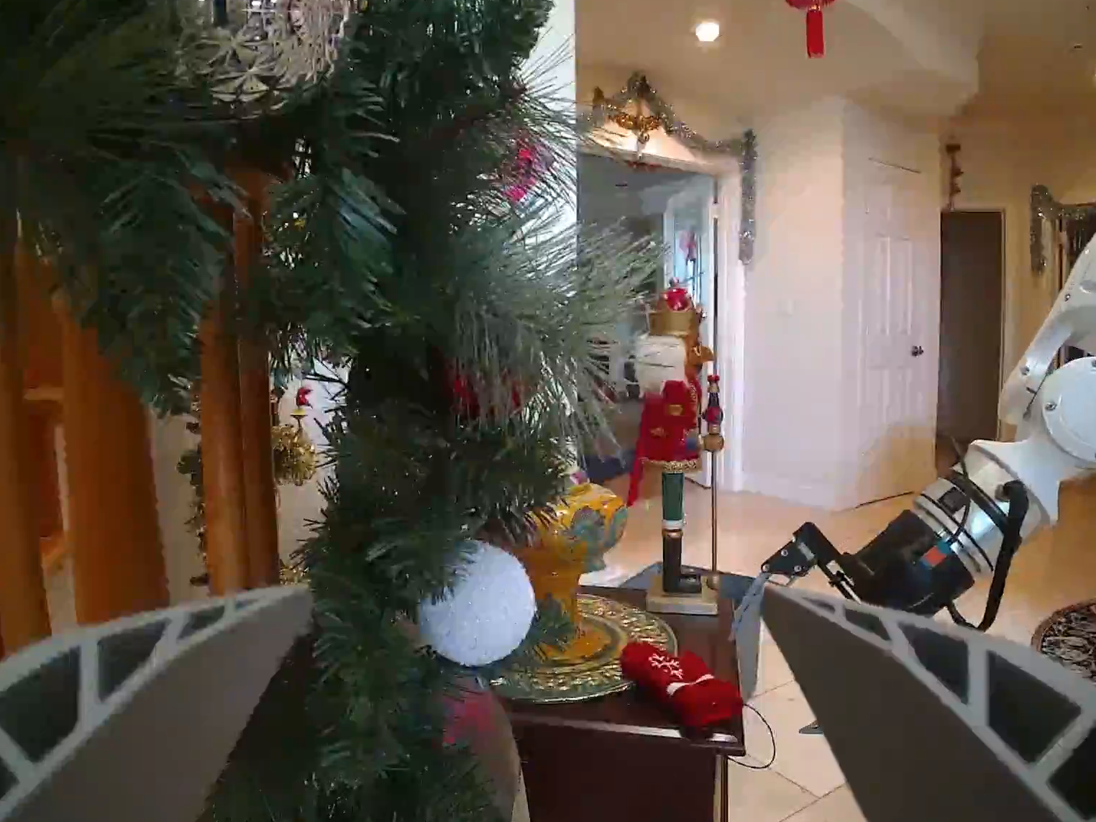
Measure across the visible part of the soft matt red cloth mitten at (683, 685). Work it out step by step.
True span ~ 11.1 cm
Edges: (630, 643), (727, 720)
Span in pixels = sqrt((727 - 630)**2 + (720 - 643)**2) = 124 px
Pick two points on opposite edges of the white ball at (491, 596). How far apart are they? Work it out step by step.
True span ~ 6.7 cm
Edges: (444, 657), (519, 563)
Span in pixels = sqrt((519 - 444)**2 + (657 - 563)**2) = 120 px
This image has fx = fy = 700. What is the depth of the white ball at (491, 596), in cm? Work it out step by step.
Depth = focal length * true span / span in pixels = 700 * 6.7 / 120 = 39.1 cm
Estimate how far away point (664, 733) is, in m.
0.55
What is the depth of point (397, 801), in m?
0.37
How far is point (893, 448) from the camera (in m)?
4.01
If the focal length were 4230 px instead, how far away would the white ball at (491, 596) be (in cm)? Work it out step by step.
Depth = focal length * true span / span in pixels = 4230 * 6.7 / 120 = 236.2 cm
